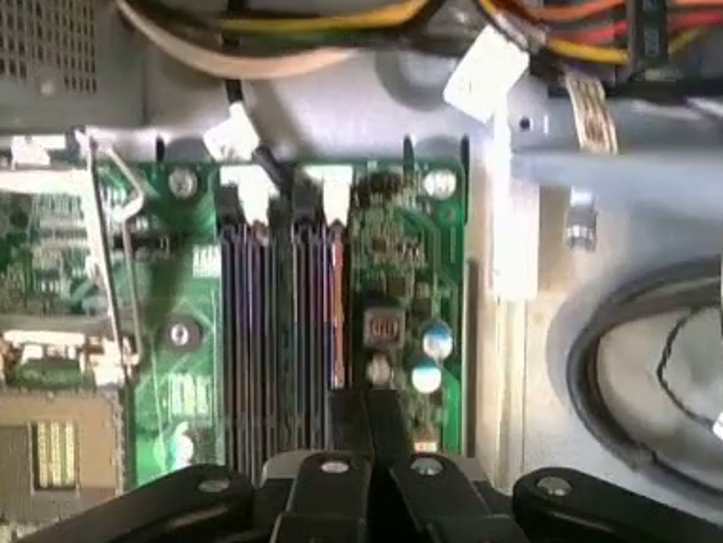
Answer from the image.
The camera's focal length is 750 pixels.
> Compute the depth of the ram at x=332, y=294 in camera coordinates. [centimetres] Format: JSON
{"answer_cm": 20.3}
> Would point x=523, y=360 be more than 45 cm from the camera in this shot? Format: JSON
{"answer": false}
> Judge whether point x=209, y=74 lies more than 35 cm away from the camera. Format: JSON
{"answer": false}
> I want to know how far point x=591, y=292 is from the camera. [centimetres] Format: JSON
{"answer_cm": 22.7}
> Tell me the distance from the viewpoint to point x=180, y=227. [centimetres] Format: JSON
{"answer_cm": 20.9}
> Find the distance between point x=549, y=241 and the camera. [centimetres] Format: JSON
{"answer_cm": 22.4}
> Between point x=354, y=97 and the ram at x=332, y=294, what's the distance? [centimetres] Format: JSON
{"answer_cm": 5.7}
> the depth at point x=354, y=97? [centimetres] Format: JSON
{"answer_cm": 21.3}
